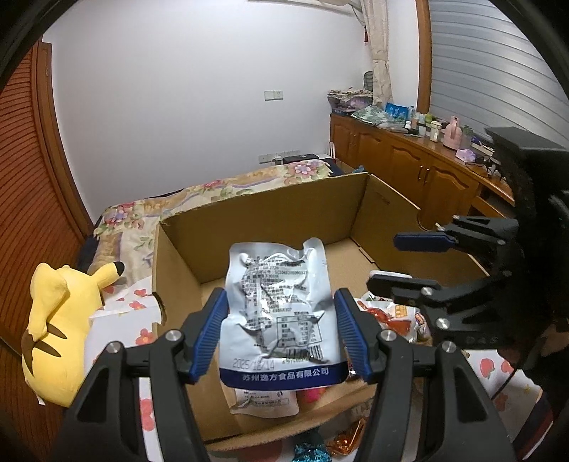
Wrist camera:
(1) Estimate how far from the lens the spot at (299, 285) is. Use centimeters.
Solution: 11.4 cm
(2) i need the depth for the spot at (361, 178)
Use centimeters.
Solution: 31.2 cm
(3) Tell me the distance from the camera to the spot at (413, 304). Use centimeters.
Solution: 11.6 cm
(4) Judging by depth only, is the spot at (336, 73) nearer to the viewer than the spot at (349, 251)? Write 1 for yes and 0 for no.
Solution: 0
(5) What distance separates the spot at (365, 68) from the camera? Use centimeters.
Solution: 167.4 cm
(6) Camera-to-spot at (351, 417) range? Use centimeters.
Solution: 16.1 cm
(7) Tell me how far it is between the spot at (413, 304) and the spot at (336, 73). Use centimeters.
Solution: 228.6 cm
